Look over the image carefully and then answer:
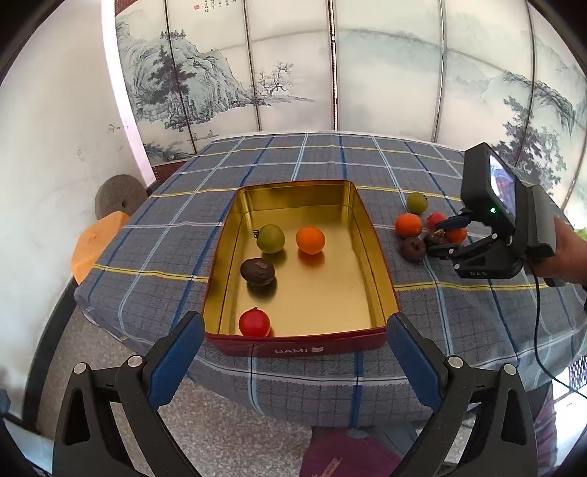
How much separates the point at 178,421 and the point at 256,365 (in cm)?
78.4

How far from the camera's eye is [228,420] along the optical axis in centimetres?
61.2

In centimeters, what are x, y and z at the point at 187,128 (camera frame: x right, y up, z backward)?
(-71.0, 80.3, -122.8)

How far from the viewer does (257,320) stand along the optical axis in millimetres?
204

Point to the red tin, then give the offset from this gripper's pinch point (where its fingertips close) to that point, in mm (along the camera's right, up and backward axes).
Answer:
[294,347], offset (0, -49, -49)

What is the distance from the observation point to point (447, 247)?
0.769 ft

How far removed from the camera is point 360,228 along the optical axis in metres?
0.30

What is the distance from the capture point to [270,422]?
61.2 cm

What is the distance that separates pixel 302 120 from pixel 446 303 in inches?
42.75

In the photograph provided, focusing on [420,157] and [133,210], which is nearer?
[420,157]

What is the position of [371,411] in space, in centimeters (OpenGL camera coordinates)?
(7.2, -15.3, -16.2)

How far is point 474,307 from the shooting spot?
207mm

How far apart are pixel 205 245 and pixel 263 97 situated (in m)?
1.09

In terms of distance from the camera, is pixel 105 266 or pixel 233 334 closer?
pixel 233 334

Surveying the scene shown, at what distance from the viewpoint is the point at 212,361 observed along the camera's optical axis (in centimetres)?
20.6

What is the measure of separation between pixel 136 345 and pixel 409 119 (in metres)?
1.22

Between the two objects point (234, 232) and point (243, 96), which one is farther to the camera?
point (243, 96)

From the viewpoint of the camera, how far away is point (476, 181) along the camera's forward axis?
13.6cm
